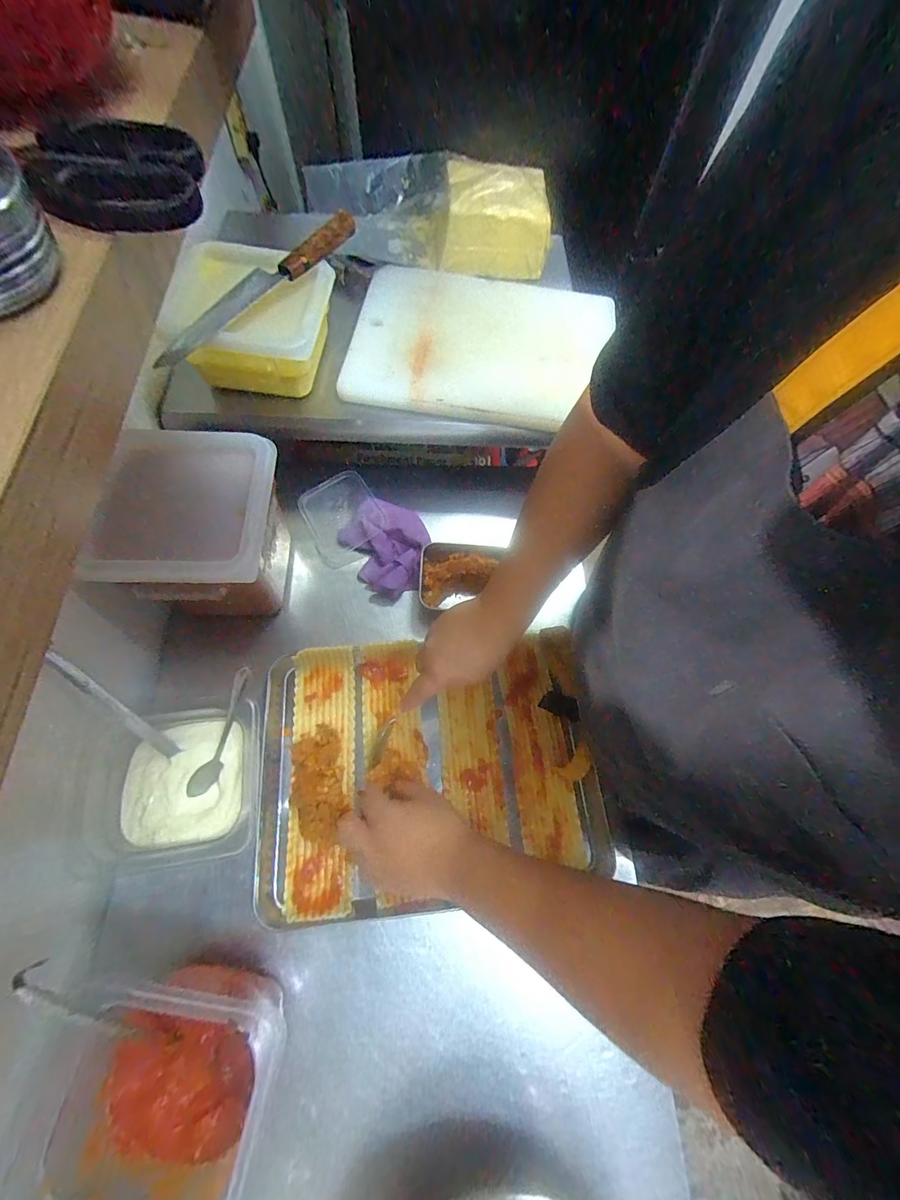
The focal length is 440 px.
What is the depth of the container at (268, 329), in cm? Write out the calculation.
Opposite edges: (165, 306), (327, 331)
True size ≈ 22.0 cm
Size in pixels = √((327 − 165)² + (331 − 306)²) = 164 px
Depth = focal length × true size ÷ size in pixels = 440 × 22.0 ÷ 164 = 59.0 cm
